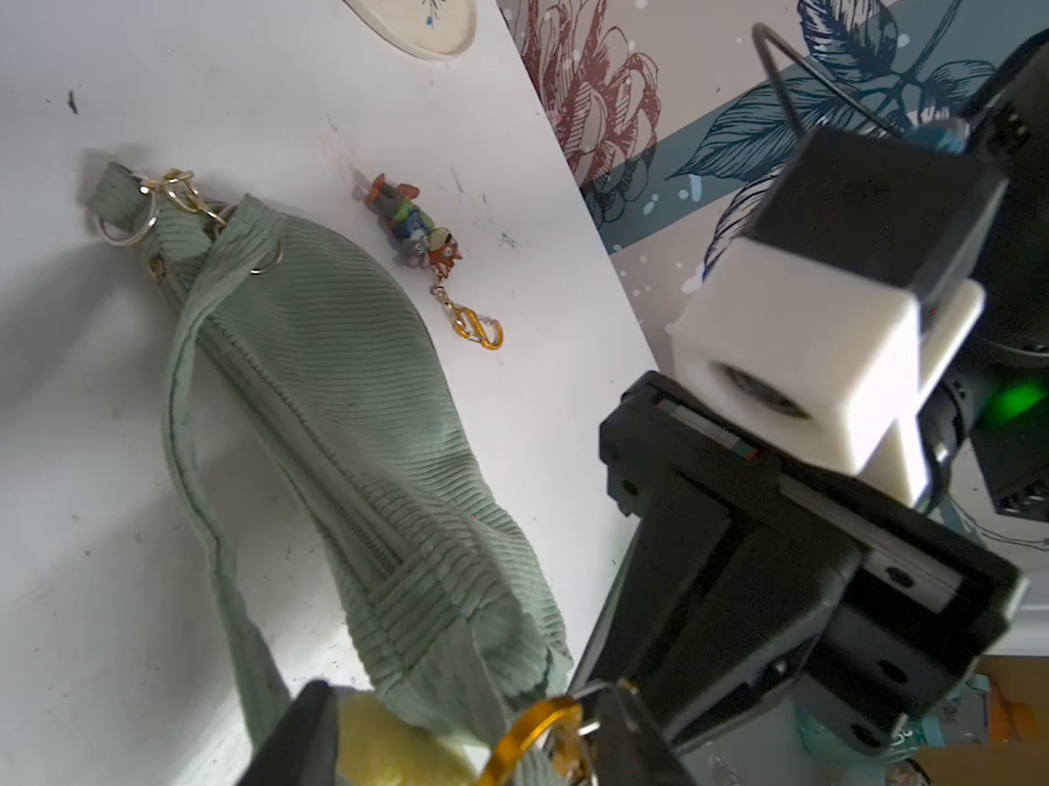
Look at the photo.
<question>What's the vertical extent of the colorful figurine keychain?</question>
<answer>I'd say 19 millimeters.</answer>
